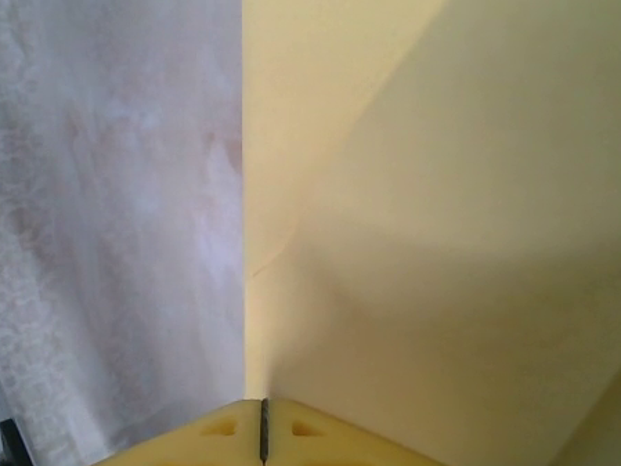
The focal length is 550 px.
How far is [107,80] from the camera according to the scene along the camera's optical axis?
0.451 feet

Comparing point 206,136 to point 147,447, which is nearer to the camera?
point 147,447

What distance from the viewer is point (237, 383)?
11.5 centimetres

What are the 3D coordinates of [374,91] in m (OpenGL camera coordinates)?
(0.008, 0.018, -0.070)

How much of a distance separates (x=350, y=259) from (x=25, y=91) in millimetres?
182

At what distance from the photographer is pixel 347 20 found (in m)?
0.071

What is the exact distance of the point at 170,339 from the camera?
13.7 cm

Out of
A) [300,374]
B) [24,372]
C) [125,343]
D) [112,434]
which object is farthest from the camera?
[24,372]

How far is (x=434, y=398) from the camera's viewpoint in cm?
7.2

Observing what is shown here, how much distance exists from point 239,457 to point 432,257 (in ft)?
0.116

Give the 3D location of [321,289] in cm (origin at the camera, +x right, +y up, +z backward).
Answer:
(0.2, -0.9, -8.5)

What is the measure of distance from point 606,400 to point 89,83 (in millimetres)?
143

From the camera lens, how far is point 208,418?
8.2 centimetres

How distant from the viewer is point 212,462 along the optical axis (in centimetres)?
7.0

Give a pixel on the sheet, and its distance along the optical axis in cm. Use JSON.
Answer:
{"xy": [444, 163], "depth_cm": 6.4}

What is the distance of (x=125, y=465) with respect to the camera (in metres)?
0.068

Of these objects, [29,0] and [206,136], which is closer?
[206,136]

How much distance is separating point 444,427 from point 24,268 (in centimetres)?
25.9
